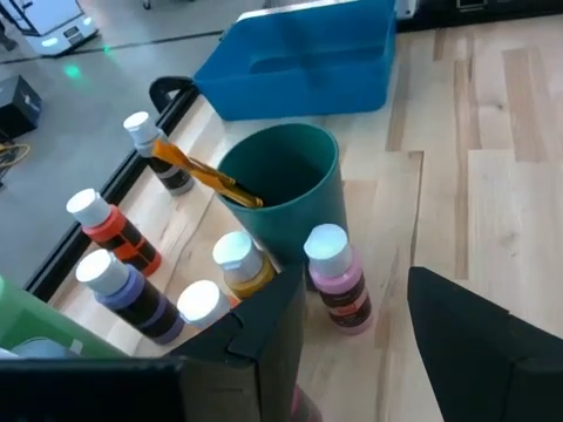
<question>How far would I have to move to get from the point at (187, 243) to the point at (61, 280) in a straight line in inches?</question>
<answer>5.6 inches</answer>
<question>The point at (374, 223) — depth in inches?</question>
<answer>13.7 inches</answer>
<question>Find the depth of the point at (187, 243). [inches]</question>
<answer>16.1 inches</answer>
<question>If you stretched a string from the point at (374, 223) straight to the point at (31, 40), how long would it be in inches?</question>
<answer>197.3 inches</answer>
